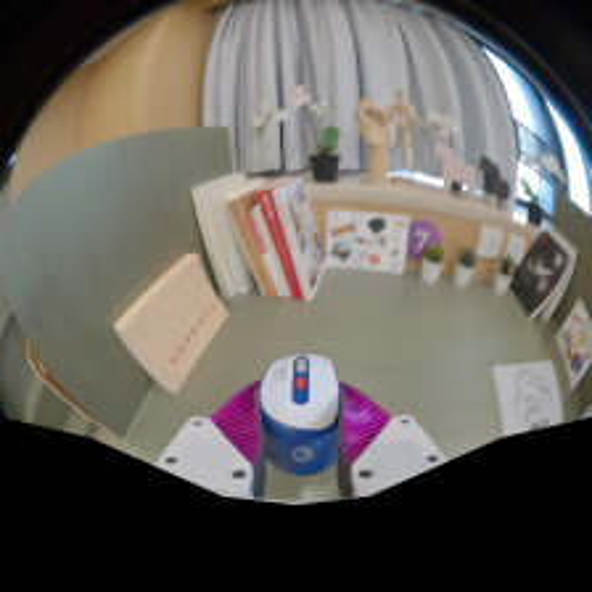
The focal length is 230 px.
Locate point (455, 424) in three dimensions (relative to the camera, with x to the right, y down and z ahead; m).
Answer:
(0.236, 0.191, 0.236)

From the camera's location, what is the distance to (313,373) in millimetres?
132

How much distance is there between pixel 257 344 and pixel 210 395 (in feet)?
0.419

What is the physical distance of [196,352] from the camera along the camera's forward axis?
1.269 feet

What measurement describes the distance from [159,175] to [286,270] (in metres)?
0.309

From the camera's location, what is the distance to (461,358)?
331mm

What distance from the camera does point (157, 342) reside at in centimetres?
30.8

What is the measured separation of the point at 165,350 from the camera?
32.1 centimetres

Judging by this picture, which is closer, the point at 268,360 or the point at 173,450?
the point at 173,450

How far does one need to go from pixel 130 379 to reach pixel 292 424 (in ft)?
1.070

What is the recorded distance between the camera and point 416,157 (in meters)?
0.717

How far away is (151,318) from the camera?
0.303 meters

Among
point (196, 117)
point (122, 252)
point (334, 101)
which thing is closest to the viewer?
point (122, 252)

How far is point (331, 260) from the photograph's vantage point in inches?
23.70

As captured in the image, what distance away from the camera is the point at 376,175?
0.512m

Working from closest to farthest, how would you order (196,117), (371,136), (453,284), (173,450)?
(173,450), (371,136), (453,284), (196,117)

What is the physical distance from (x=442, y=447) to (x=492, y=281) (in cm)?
55.1

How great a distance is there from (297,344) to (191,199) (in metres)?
0.346

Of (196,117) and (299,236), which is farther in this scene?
(196,117)

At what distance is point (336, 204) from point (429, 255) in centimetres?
26.4

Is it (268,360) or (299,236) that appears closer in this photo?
(268,360)

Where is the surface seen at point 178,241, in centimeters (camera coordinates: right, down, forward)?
(-21.9, -9.9, 38.2)

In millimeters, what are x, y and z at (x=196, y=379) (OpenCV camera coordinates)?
(-171, 144, 352)
